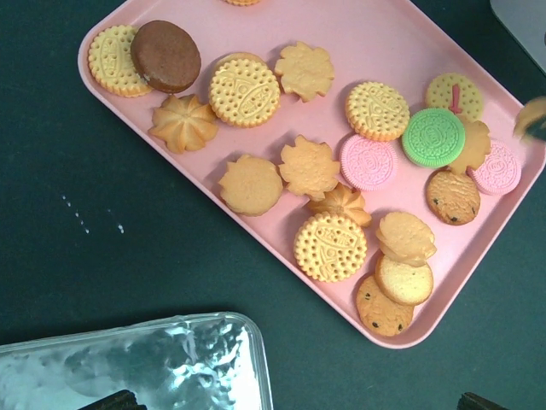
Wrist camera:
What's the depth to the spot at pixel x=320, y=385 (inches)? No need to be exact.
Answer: It's about 10 in away.
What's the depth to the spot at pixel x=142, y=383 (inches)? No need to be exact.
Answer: It's about 9 in away.
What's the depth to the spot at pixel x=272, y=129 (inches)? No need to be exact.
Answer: It's about 10 in away.
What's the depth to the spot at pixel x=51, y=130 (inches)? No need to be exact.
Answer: It's about 10 in away.
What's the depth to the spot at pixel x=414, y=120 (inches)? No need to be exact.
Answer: It's about 11 in away.
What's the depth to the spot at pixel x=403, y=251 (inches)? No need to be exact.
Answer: It's about 9 in away.
